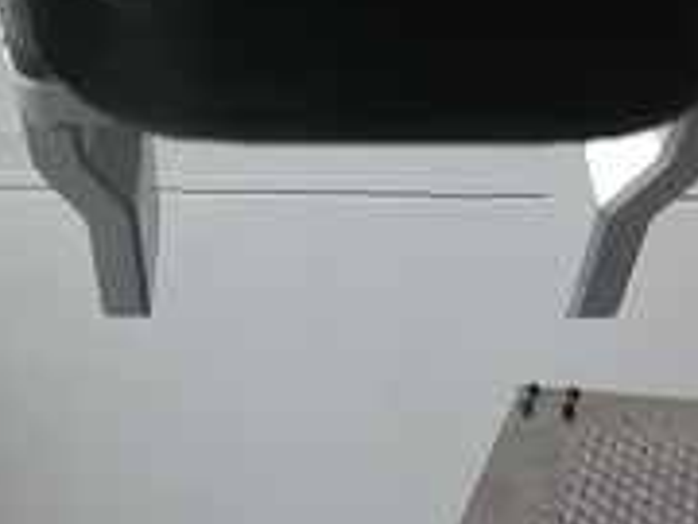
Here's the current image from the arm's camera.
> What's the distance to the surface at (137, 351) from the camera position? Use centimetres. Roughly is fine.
162 centimetres.
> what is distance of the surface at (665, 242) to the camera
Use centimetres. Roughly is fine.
Maybe 134 centimetres.
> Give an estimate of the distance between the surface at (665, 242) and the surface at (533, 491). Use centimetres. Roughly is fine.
Straight line: 61 centimetres.
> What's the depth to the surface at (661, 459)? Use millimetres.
About 825 millimetres.
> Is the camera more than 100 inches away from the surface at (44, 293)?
no
